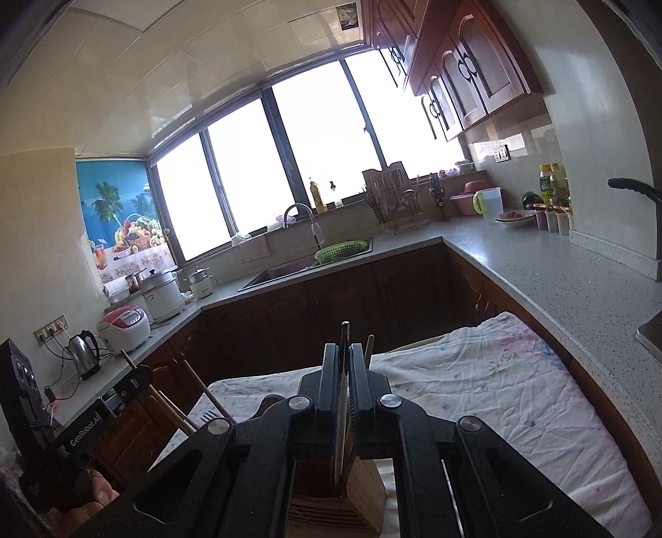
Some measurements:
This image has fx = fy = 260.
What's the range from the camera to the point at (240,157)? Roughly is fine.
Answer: That's 1.9 m.
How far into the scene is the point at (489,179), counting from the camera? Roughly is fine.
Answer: Around 1.5 m.
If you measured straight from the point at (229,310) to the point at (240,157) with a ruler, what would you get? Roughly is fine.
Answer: Looks like 1.3 m.
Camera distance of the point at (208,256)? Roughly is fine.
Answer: Somewhere near 2.1 m.
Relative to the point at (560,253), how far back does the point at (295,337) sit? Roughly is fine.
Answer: by 0.9 m
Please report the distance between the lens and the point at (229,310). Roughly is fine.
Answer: Roughly 1.4 m from the viewpoint.
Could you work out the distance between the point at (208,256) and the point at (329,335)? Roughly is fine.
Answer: The distance is about 1.4 m.
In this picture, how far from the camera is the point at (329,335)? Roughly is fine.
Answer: Estimated at 1.4 m.
